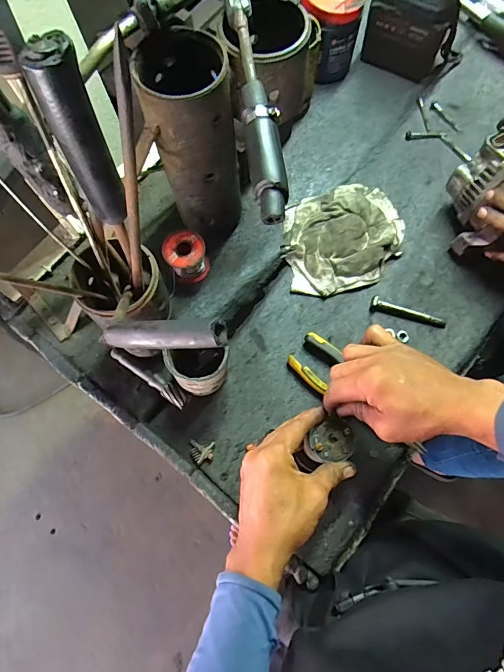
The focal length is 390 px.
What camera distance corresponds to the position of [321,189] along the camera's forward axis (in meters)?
0.589

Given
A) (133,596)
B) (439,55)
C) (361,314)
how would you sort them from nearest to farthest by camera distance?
(361,314) → (439,55) → (133,596)

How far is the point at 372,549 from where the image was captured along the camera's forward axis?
0.449m

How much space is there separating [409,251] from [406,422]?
312 mm

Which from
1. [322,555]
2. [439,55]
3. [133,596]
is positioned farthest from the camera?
[133,596]

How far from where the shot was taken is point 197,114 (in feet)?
1.215

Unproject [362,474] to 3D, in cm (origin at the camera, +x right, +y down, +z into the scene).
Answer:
(13.7, 17.1, 48.6)

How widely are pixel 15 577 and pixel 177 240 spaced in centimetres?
133.5

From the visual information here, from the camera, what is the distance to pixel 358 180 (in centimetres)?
60.7

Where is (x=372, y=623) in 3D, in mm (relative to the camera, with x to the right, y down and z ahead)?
(94, 223, 307)

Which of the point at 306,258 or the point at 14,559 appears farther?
the point at 14,559

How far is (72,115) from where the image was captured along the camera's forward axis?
230 millimetres

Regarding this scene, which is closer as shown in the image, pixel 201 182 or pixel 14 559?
pixel 201 182

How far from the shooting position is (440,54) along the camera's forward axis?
0.648m

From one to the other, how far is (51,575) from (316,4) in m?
1.578

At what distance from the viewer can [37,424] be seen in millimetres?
1344

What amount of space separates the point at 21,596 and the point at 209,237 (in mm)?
1350

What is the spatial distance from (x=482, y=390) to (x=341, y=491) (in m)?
0.218

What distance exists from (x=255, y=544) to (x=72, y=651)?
1.259m

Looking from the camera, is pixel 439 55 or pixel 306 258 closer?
pixel 306 258

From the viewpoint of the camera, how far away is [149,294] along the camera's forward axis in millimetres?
365

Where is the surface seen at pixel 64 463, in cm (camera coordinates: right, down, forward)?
(-62.7, 42.7, 131.7)

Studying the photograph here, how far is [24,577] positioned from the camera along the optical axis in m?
1.258
